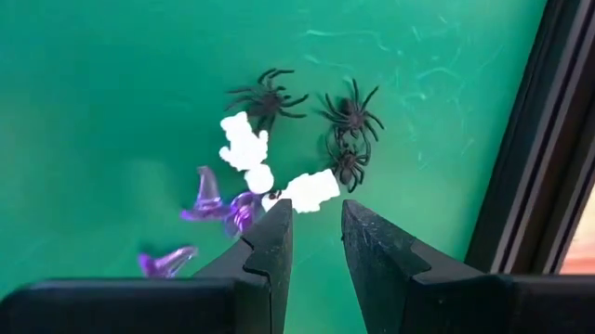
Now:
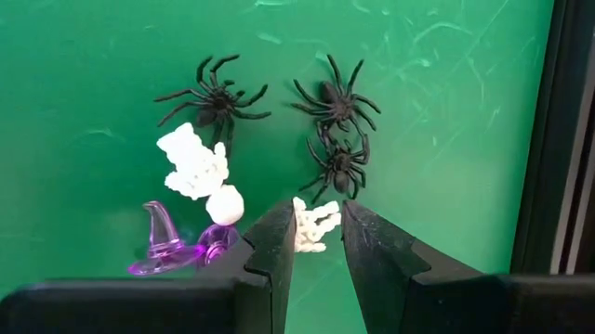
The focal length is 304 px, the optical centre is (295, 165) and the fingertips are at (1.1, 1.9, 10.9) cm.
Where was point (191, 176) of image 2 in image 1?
[240, 153]
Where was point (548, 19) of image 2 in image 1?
[519, 79]
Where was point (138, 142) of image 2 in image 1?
[208, 119]
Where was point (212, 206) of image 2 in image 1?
[249, 178]
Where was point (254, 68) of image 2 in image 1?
[297, 79]
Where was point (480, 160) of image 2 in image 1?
[452, 177]
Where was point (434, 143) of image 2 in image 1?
[419, 158]
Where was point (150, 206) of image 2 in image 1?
[202, 170]
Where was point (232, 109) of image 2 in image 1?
[278, 108]
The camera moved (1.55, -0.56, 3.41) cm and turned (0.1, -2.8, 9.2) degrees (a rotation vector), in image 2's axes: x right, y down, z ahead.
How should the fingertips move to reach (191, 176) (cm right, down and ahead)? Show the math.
In image 1: (240, 153)
Lens distortion: small
Corrected for the turn = (240, 153) rotated by (-0.1, 2.8, -9.2) degrees = (254, 161)
Shift in x = 254 − 191 = 63 px
Pixels from centre = 254 − 295 = -41 px
Depth = (focal length × move right − pixels from centre × move ahead) / shift = (304 × 1.55 − (-41) × 3.41) / 63 = (471.2 − (-139.81)) / 63 = 611.01 / 63 = 9.7 cm
Right of the camera = (x − centre x) × depth / focal length = (191 − 295) × 9.7 / 304 = -3.3 cm
Down from the camera = (y − centre y) × depth / focal length = (176 − 165) × 9.7 / 304 = 0.4 cm
Offset = (right, down, depth) − fingertips = (-3.3, 0.4, 9.7) − (1.1, 1.9, 10.9) = (-4.4, -1.5, -1.2) cm
Between the fingers? no
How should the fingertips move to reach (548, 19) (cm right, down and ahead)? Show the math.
In image 1: (519, 79)
Lens distortion: small
Corrected for the turn = (519, 79) rotated by (-0.1, 2.8, -9.2) degrees = (525, 39)
Shift in x = 525 − 548 = -23 px
Pixels from centre = 525 − 295 = 230 px
Depth = (focal length × move right − pixels from centre × move ahead) / shift = (304 × 1.55 − 230 × 3.41) / (-23) = (471.2 − 784.3) / (-23) = -313.1 / (-23) = 13.6 cm
Right of the camera ≈ 11.5 cm
Down from the camera ≈ -6.7 cm
Offset = (right, down, depth) − fingertips = (11.5, -6.7, 13.6) − (1.1, 1.9, 10.9) = (10.4, -8.6, 2.7) cm
Between the fingers? no
